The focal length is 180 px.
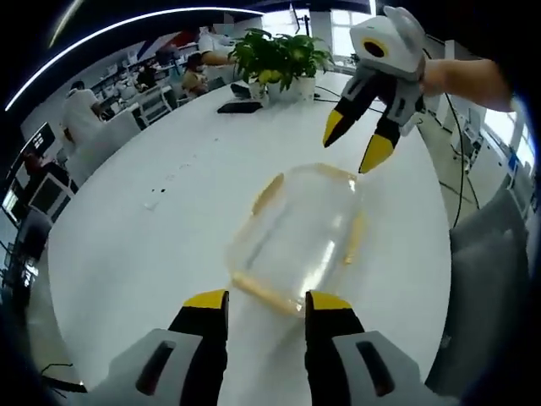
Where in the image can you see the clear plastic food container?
(300, 237)

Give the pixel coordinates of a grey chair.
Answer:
[490, 279]

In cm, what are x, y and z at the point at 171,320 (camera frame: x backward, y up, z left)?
(-18.1, -14.8, 12.9)

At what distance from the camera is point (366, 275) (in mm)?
200

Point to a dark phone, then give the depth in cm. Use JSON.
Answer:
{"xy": [239, 106], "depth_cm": 59.9}

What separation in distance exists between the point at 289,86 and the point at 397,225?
57.9 cm

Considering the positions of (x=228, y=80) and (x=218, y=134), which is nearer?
(x=218, y=134)

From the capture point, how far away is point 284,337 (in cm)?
16.5

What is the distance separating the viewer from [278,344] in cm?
16.1

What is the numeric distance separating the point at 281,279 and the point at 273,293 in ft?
0.072

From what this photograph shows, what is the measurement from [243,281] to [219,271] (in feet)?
0.126

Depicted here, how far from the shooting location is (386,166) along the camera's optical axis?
33.3cm

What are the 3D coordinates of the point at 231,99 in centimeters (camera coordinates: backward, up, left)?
(-72.9, 53.0, 17.4)

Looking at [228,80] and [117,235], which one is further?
[228,80]

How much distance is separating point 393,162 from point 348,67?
11.040 feet

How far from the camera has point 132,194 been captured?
0.353 m

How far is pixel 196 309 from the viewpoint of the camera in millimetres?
79

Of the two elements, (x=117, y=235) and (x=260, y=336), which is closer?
(x=260, y=336)

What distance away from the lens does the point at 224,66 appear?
103.4 cm

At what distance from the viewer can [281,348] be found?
157 millimetres

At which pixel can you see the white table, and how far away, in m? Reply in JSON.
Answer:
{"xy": [152, 245], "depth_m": 0.258}
